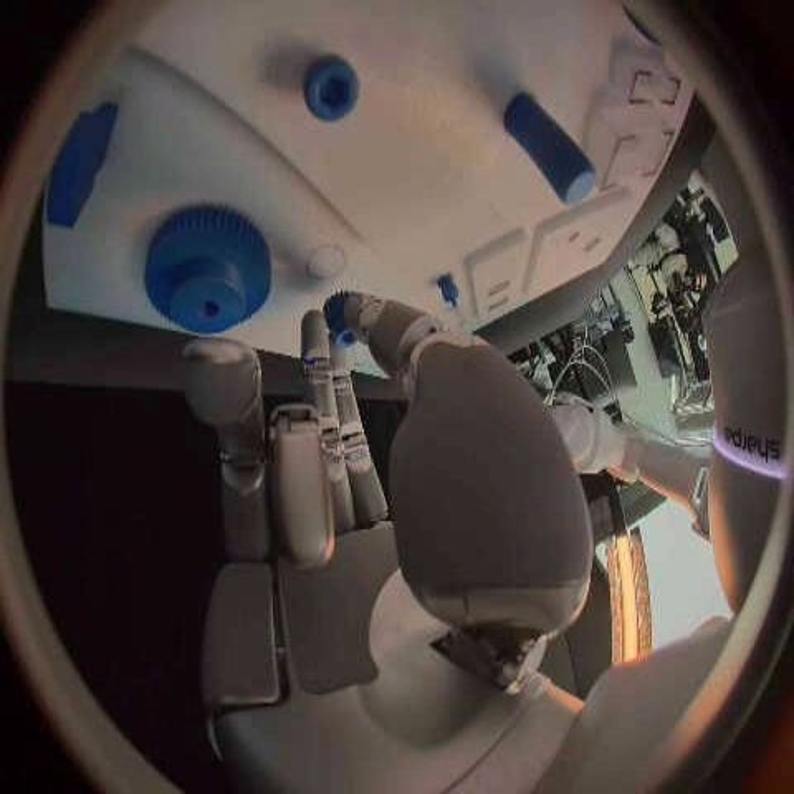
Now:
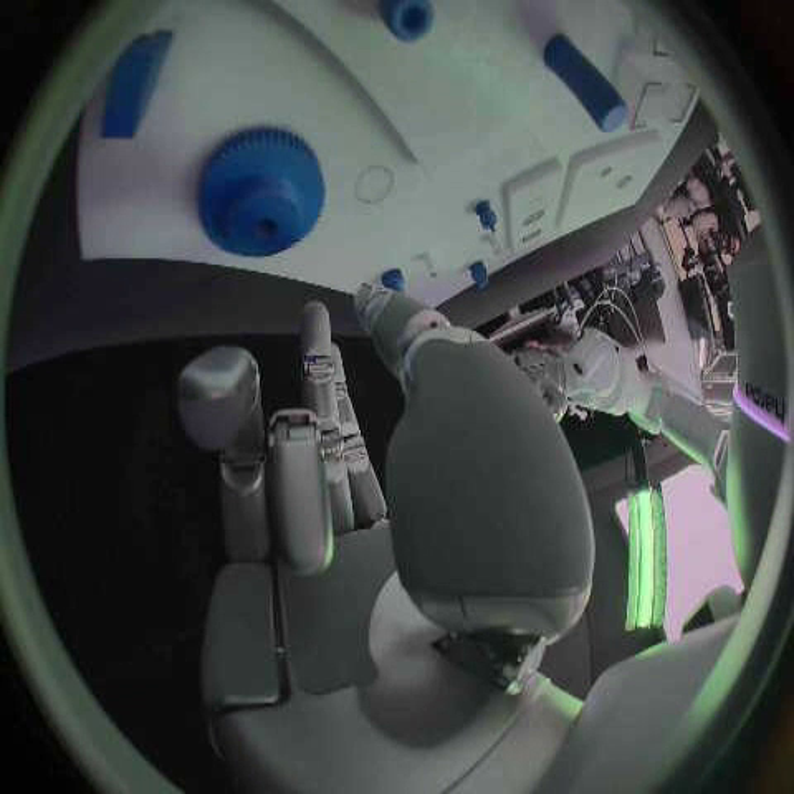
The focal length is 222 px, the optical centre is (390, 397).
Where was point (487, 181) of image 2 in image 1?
[446, 255]
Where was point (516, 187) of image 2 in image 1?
[479, 260]
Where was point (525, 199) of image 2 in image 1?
[488, 271]
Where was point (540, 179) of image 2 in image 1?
[502, 251]
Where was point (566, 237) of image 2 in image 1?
[534, 301]
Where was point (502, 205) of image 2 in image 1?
[464, 278]
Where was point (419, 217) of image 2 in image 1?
[376, 292]
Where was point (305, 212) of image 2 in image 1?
[248, 294]
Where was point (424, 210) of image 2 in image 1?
[381, 286]
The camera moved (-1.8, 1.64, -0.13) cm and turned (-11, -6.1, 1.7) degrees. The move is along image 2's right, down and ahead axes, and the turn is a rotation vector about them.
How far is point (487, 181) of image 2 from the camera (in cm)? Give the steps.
Match in image 1: (446, 255)
Lens distortion: too large to triangulate
Depth by eye ≈ 12.3 cm
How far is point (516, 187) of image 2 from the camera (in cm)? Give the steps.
Match in image 1: (479, 260)
Lens distortion: too large to triangulate
Depth by eye ≈ 12.7 cm
